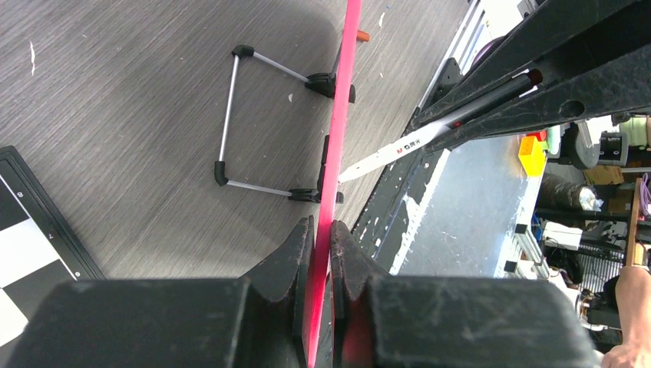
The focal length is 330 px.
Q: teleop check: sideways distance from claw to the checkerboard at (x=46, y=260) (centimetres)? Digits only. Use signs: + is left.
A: 20.5
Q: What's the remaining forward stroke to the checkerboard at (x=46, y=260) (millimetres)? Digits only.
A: 32
